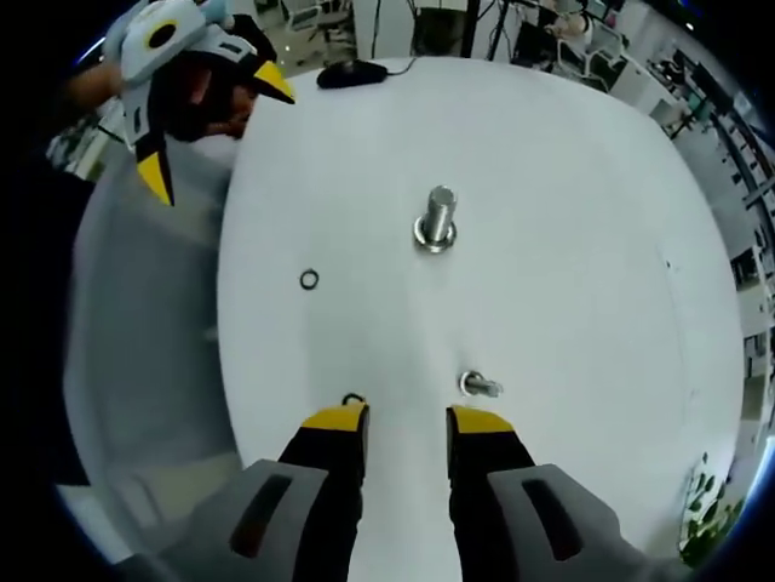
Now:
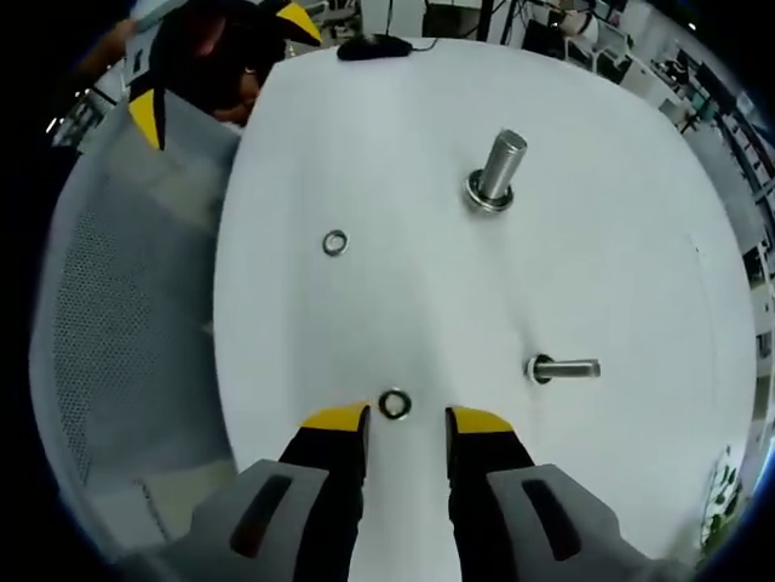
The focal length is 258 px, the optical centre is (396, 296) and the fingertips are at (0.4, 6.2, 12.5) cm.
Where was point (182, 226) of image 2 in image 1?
[187, 247]
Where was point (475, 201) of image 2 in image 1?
[420, 244]
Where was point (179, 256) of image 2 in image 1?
[185, 274]
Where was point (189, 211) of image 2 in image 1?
[192, 234]
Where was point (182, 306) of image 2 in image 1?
[189, 317]
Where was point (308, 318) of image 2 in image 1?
[292, 337]
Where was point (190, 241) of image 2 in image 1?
[194, 259]
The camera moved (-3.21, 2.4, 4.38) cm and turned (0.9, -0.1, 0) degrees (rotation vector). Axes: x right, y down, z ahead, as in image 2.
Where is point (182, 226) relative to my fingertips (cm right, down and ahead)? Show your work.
Match in image 1: (187, 247)
Lens distortion: too large to triangulate
Depth by eye: about 16.1 cm
Right of the camera: about -18.7 cm
Down from the camera: about -6.2 cm
From the fingertips = (right, down, depth) - fingertips = (-18.7, -6.2, 16.1) - (0.4, 6.2, 12.5) = (-19.1, -12.4, 3.6) cm
Would closing now pinch that exact spot? no
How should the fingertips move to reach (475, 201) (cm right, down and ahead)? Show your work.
Match in image 1: (420, 244)
Lens distortion: too large to triangulate
Depth by eye: about 16.0 cm
Right of the camera: about 5.3 cm
Down from the camera: about -6.4 cm
From the fingertips = (right, down, depth) - fingertips = (5.3, -6.4, 16.0) - (0.4, 6.2, 12.5) = (4.9, -12.6, 3.5) cm
Would closing now pinch that exact spot? no
